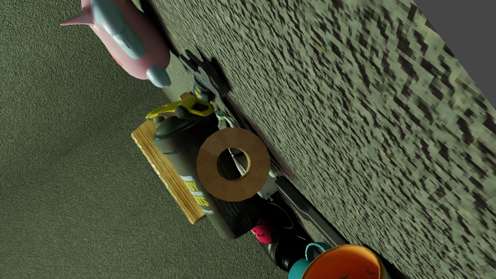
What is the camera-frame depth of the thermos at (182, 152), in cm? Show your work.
Edge pixels: (174, 102), (231, 239)
Real size across the line of sight ≈ 22.2 cm
Size in pixels = √((231 - 174)² + (239 - 102)²) = 148 px
Focal length ≈ 360 px
Distance from the camera = focal length · real size / size in pixels = 360 · 22.2 / 148 = 54.0 cm
